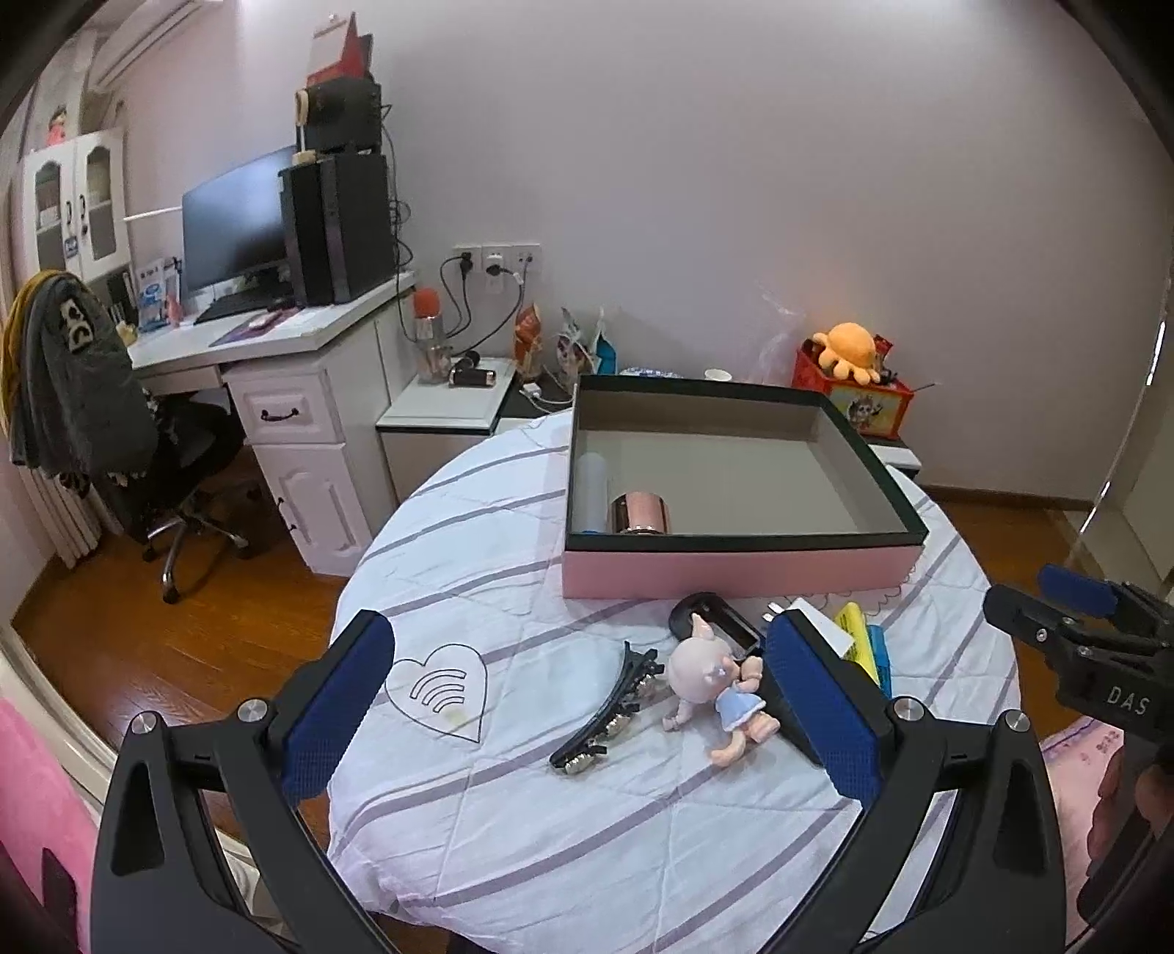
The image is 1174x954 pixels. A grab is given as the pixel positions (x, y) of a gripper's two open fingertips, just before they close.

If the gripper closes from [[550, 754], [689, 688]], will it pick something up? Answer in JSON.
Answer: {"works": false, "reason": "finger_hits_object"}

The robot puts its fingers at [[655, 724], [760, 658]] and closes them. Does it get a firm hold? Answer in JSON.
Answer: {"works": true}

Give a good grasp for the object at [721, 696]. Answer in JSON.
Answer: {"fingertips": [[656, 726], [765, 660]]}

